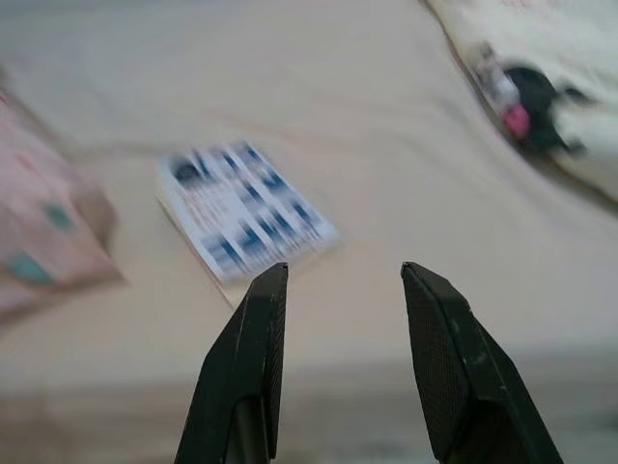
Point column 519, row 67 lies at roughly 521 mm from the camera.
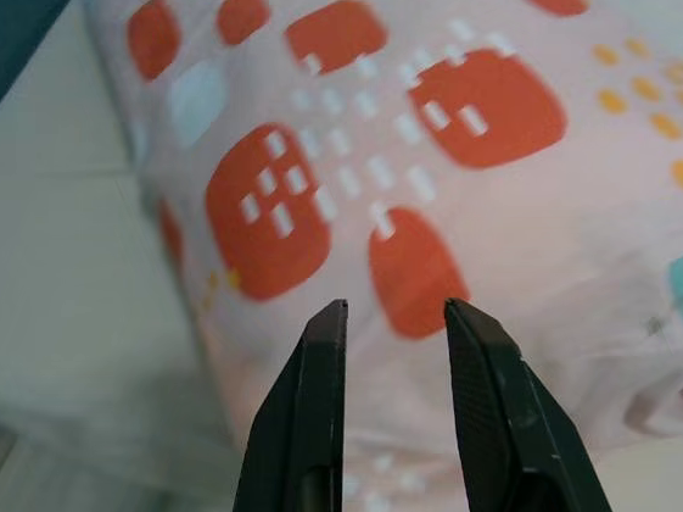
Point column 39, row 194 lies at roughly 452 mm from the camera.
